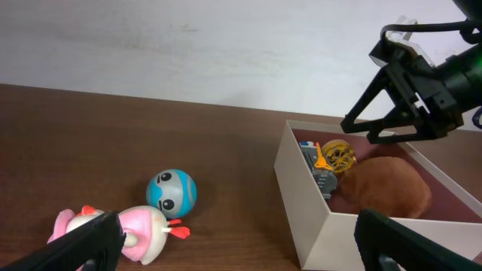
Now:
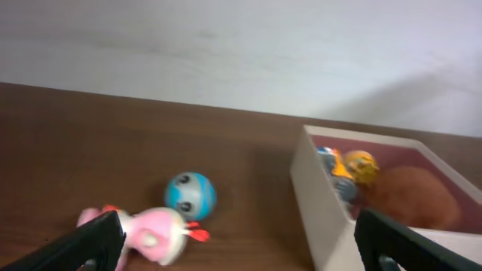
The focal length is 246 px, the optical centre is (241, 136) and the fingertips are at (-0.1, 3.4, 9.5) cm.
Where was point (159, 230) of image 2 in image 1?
[139, 229]
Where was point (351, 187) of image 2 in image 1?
[332, 179]
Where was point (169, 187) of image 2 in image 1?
[151, 185]
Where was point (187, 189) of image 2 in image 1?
[169, 186]
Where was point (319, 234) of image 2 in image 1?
[302, 226]
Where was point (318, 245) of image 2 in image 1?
[301, 237]
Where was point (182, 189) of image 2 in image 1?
[164, 186]
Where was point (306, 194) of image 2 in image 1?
[289, 188]
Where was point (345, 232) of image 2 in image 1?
[326, 223]
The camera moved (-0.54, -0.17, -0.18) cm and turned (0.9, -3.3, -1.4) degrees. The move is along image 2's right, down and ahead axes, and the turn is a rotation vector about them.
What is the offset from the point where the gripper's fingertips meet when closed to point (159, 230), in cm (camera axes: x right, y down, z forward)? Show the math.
Same point in image 1: (139, 229)
Lens distortion: small
Corrected for the turn = (139, 229) rotated by (-0.9, 3.3, 1.4) degrees = (152, 229)
Disparity in x = 152 - 159 = -7 px, too small to triangulate
Depth by eye ≈ 23.5 cm
Right of the camera ≈ -8.0 cm
Down from the camera ≈ 9.1 cm
From the fingertips = (right, down, depth) - fingertips = (-8.0, 9.1, 23.5) - (-0.1, 3.4, 9.5) = (-7.9, 5.7, 14.0) cm
Between the fingers? no
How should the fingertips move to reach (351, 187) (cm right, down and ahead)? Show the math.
Same point in image 1: (332, 179)
Lens distortion: small
Corrected for the turn = (332, 179) rotated by (-0.9, 3.3, 1.4) degrees = (348, 186)
Disparity in x = 348 - 351 = -3 px, too small to triangulate
Depth by eye ≈ 31.3 cm
Right of the camera ≈ 14.1 cm
Down from the camera ≈ 6.7 cm
From the fingertips = (right, down, depth) - fingertips = (14.1, 6.7, 31.3) - (-0.1, 3.4, 9.5) = (14.2, 3.3, 21.8) cm
Between the fingers? no
